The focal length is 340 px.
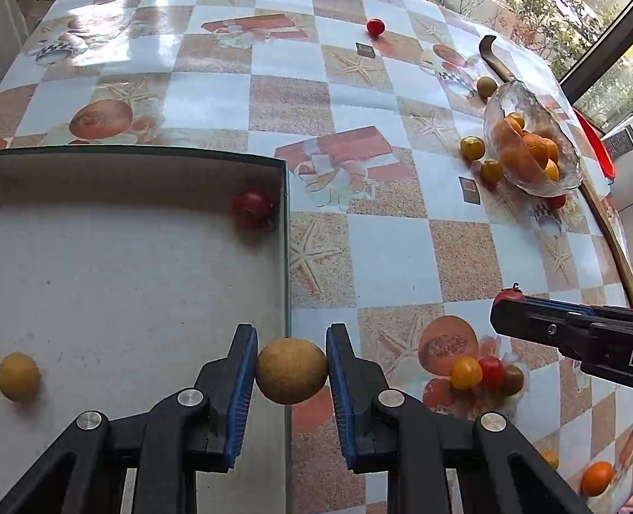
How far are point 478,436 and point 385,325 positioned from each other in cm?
14.6

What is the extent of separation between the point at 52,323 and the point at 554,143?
468 millimetres

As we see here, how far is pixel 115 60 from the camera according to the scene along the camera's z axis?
22.3 centimetres

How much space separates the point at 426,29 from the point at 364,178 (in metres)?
0.291

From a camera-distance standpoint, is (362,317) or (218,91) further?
(218,91)

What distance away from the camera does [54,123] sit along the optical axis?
0.622 feet

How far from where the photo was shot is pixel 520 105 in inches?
11.99

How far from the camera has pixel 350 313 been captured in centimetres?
20.5

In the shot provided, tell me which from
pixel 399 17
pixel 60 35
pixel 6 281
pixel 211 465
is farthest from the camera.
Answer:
pixel 399 17

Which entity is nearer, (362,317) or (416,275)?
(362,317)

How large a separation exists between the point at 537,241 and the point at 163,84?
1.193 ft

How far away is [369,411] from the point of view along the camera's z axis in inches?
3.02

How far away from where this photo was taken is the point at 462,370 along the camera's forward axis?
0.198 m

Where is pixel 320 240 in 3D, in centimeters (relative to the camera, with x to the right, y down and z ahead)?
(0.2, -1.1, 21.6)

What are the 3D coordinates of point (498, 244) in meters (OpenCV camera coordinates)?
(0.157, -0.010, 0.260)

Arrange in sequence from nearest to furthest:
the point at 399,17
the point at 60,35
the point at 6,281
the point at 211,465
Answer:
the point at 211,465, the point at 6,281, the point at 60,35, the point at 399,17

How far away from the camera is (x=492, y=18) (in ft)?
8.780

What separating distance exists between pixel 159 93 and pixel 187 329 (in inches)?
7.21

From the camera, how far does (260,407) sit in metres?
0.171

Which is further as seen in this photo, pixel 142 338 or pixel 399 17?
pixel 399 17

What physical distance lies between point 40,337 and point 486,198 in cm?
35.4

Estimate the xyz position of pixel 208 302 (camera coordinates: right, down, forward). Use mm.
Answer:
(-60, 26, 182)

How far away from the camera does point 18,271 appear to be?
0.150 metres
